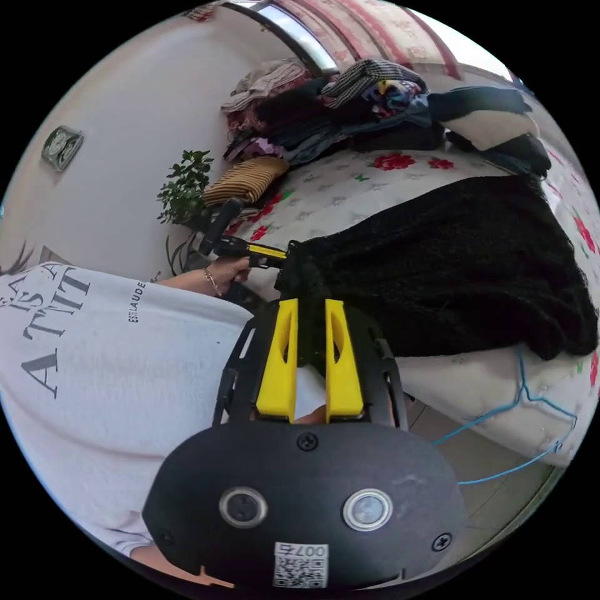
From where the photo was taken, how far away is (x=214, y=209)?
0.77m

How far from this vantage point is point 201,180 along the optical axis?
0.80m

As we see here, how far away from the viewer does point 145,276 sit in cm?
100.7

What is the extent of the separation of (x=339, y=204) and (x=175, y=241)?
1.26 m

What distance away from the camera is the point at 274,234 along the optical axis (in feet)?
2.02

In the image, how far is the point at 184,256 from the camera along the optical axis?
1.20m

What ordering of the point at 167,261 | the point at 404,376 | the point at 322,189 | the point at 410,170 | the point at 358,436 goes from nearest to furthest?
the point at 358,436 → the point at 404,376 → the point at 410,170 → the point at 322,189 → the point at 167,261

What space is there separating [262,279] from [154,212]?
3.850 feet

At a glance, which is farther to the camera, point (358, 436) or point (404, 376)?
point (404, 376)

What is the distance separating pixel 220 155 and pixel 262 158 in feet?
2.68

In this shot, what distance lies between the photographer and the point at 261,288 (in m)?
0.55

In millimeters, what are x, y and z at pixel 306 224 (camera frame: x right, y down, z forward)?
(18, -266, 544)

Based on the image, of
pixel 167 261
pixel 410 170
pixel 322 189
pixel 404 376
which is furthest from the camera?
pixel 167 261

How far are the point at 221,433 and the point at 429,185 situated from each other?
2.084 ft

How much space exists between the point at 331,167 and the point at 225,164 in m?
1.11

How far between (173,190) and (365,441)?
126.4 centimetres

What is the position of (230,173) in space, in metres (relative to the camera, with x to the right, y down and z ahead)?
(-0.328, -0.617, 0.649)

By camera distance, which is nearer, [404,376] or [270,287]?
[404,376]

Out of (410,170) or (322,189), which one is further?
(322,189)

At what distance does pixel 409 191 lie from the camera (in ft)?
1.26

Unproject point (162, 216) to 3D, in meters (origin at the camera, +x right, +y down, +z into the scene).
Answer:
(-0.872, -0.562, 0.823)

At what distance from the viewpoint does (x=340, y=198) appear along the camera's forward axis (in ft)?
1.71

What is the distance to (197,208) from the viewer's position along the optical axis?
2.475 feet
